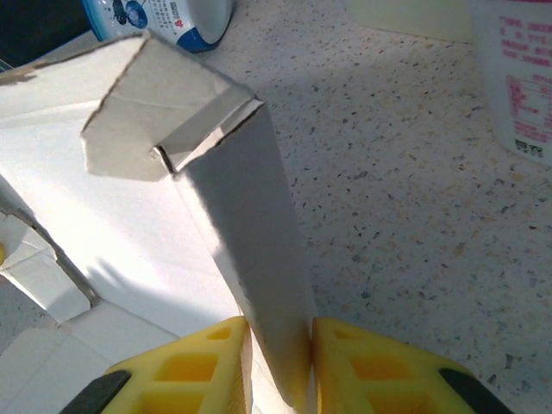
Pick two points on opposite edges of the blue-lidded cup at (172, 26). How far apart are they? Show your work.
Real size ≈ 11.8 cm
Endpoints: (91, 26), (227, 26)
Apparent size = 227 - 91 = 136 px
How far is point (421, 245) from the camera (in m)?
0.146
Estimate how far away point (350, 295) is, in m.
0.153
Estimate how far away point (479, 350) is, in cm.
12.2
